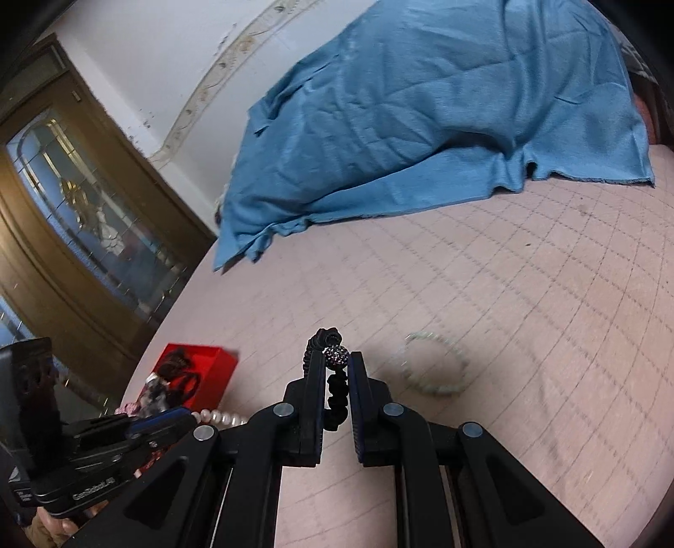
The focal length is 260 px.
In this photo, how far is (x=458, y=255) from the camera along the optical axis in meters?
0.25

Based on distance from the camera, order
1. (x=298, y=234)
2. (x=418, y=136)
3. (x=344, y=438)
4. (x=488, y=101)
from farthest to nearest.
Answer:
(x=298, y=234) > (x=418, y=136) > (x=488, y=101) > (x=344, y=438)

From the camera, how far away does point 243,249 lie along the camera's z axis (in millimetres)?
590

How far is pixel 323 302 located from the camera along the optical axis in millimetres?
323

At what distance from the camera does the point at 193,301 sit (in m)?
0.66

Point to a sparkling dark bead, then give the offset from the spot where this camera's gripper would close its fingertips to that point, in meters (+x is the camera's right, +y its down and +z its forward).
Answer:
[335, 358], offset (0.000, -0.002, -0.002)

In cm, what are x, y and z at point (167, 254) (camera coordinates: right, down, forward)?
(-81.5, -17.6, 108.5)

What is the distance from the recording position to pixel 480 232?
0.25 m

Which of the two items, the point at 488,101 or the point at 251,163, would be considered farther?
the point at 251,163

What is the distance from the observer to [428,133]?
307 mm

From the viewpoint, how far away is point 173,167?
106.1 centimetres

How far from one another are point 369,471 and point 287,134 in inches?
23.42

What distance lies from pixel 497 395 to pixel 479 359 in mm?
34

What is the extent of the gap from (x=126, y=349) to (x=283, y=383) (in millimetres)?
1090

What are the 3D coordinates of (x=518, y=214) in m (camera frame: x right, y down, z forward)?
(0.208, -0.085, 0.226)

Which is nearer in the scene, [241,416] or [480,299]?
[480,299]

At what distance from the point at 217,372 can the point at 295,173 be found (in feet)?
1.23

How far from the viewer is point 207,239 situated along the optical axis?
1.25 metres

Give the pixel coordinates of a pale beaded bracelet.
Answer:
(433, 365)
